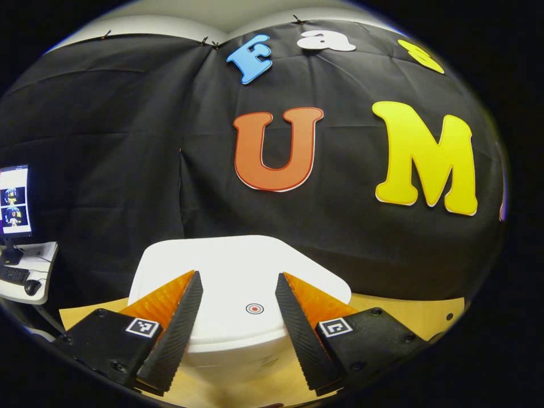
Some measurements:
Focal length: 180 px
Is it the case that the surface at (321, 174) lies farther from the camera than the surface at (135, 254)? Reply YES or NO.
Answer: NO
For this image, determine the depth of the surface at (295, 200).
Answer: 50 centimetres
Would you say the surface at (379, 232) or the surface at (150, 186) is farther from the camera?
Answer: the surface at (150, 186)
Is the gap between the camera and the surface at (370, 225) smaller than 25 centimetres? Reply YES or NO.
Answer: NO
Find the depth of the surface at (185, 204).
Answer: 69 centimetres
